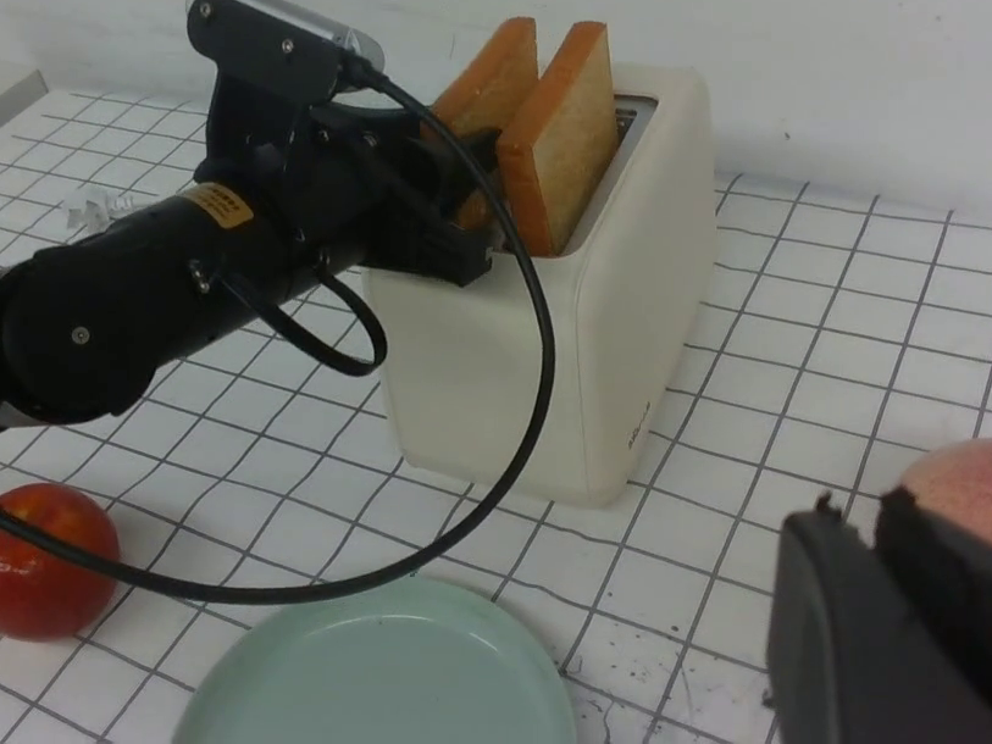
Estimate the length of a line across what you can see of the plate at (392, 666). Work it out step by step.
Actual span ≈ 16.5 cm
Opposite edges: (220, 660), (550, 660)
Span in the image = 550 − 220 = 330 px
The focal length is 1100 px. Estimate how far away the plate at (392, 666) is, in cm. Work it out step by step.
Distance from the camera = focal length × actual span / span in the image = 1100 × 16.5 / 330 = 55.0 cm
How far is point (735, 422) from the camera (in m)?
0.62
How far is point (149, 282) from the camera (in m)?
0.40
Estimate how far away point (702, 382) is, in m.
0.65
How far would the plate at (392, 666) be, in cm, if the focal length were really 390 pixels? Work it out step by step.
Distance from the camera = focal length × actual span / span in the image = 390 × 16.5 / 330 = 19.5 cm
